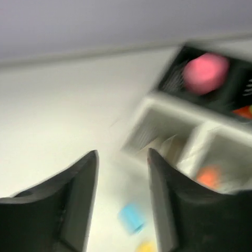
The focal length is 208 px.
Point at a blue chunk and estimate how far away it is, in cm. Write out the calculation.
Location: (131, 218)
Opposite edges: (125, 205), (138, 231)
Apparent size = √((138 - 125)² + (231 - 205)²) = 29 px
True size ≈ 4.8 cm
Depth = focal length × true size / apparent size = 208 × 4.8 / 29 = 34.4 cm
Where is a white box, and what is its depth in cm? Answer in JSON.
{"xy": [171, 113], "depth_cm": 28.6}
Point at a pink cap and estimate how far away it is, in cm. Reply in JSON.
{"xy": [203, 72], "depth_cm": 27.2}
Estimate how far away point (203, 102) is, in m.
0.277
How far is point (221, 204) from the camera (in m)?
0.037
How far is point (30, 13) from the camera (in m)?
0.482
